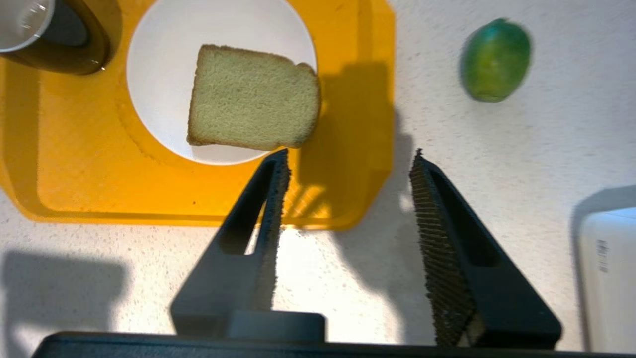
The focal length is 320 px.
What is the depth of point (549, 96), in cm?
37.6
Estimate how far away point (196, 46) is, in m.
0.347
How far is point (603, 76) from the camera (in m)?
0.378
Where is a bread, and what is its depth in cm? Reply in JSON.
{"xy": [255, 105], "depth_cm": 33.1}
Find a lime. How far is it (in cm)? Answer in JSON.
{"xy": [495, 56], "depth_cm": 31.7}
